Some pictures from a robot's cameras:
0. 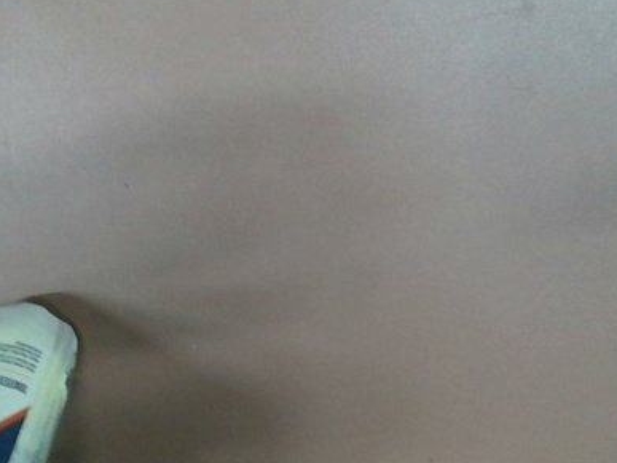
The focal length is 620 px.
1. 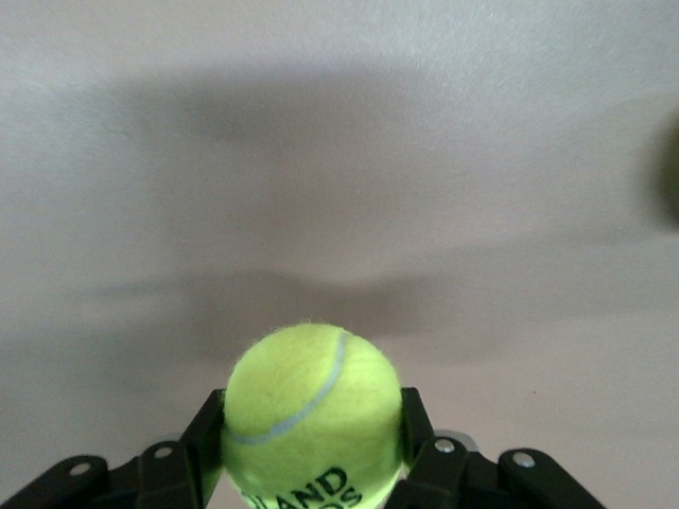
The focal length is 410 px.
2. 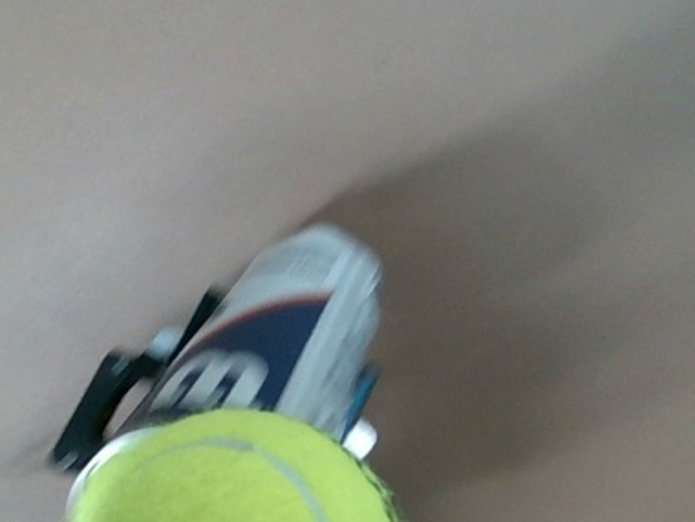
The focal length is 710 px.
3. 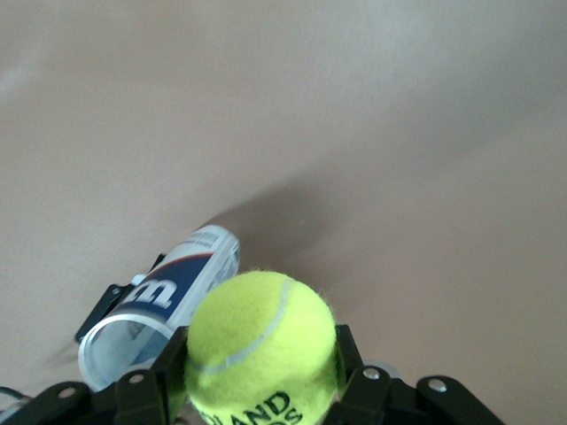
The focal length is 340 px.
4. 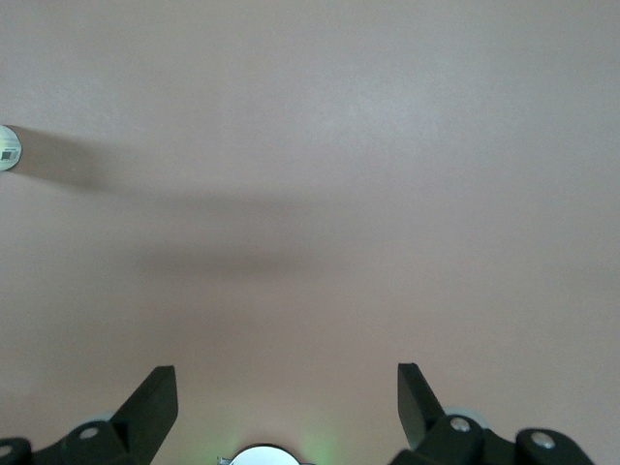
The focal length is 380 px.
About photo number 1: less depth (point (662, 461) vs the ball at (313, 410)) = ball at (313, 410)
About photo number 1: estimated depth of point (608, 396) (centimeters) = 24
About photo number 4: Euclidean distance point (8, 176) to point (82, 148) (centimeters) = 13
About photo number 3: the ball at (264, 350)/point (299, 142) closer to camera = ball at (264, 350)
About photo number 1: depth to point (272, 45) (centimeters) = 17
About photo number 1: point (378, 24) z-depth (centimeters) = 16
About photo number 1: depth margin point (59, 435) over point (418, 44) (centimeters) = 10
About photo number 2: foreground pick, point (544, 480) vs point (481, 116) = point (481, 116)
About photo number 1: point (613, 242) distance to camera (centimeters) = 20
